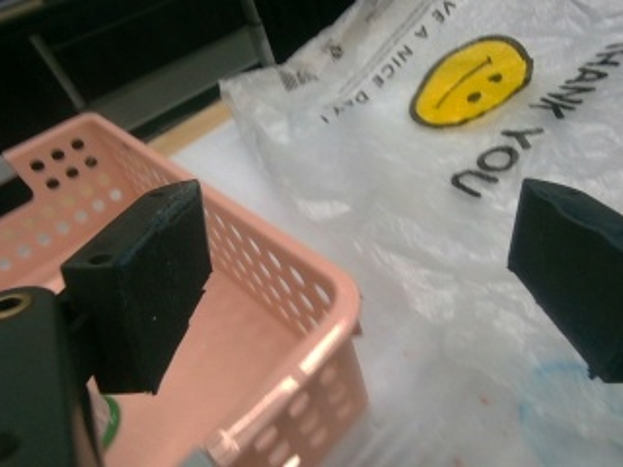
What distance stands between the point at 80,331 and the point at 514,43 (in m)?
0.42

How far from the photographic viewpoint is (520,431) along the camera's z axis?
0.17 meters

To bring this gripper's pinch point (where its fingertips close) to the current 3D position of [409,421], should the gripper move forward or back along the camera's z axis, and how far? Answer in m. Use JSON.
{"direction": "forward", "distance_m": 0.075}

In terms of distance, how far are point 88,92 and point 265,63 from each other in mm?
706

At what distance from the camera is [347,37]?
1.344 feet

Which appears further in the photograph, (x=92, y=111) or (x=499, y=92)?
(x=92, y=111)

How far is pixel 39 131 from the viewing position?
4.973 ft

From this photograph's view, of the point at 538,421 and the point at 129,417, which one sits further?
the point at 129,417

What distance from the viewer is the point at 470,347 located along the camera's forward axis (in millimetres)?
198

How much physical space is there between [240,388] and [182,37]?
170.7 cm

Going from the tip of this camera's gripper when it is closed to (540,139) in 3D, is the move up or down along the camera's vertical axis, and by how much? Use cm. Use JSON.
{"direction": "up", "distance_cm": 6.3}

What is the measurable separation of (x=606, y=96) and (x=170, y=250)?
0.35 metres

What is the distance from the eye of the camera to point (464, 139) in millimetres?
314

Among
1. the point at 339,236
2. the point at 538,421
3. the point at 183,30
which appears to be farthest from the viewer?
the point at 183,30

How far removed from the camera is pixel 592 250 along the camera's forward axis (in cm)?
7.7

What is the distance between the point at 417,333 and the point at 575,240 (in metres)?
0.14

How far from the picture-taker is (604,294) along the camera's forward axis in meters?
0.07

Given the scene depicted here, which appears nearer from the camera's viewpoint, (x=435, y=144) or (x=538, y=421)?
(x=538, y=421)

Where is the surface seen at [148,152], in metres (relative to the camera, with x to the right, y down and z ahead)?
(-0.093, -0.046, 0.250)

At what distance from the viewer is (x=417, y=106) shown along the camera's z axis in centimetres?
36.1

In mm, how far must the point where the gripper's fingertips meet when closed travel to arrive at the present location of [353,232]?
170

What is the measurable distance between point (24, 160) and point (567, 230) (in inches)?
13.31

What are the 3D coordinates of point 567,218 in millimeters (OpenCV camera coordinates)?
(53, -3, 84)

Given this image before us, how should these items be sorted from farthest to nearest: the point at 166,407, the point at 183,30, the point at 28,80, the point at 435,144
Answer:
the point at 183,30 > the point at 28,80 > the point at 435,144 > the point at 166,407

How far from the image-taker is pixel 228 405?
0.690 feet

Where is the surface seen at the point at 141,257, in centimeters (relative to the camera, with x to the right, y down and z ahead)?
(-3.0, 0.4, 7.6)

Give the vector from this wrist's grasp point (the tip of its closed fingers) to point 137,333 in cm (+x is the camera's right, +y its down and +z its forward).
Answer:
(-4.2, 2.2, -3.2)
